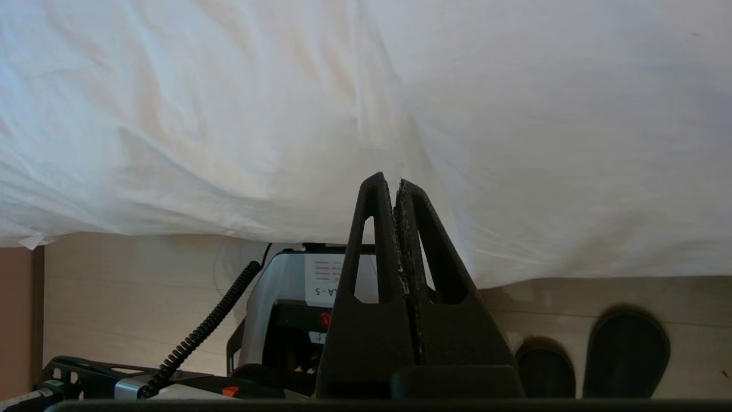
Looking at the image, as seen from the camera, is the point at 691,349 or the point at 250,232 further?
the point at 691,349

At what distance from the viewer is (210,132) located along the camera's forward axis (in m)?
0.35

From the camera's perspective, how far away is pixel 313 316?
709mm

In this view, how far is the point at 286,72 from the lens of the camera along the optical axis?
11.36 inches

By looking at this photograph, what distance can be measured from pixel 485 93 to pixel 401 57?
5.6cm

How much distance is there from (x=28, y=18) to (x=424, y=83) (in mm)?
543

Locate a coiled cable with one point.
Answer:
[201, 332]

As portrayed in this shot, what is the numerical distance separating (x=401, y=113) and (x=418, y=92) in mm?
23

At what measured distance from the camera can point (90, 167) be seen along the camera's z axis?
42.6 centimetres

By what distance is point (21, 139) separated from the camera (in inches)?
18.94

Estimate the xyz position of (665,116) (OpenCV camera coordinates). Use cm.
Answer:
(13.9, -4.3, 17.0)

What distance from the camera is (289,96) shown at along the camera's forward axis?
291 millimetres

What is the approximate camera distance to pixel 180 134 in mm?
367

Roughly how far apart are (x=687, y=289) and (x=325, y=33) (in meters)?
0.78

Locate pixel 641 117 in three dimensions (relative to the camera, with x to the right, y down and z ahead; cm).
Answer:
(13.1, -4.3, 17.4)

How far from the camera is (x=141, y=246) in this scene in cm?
127.6

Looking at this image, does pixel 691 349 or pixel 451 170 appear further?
pixel 691 349

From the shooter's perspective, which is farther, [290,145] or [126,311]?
[126,311]
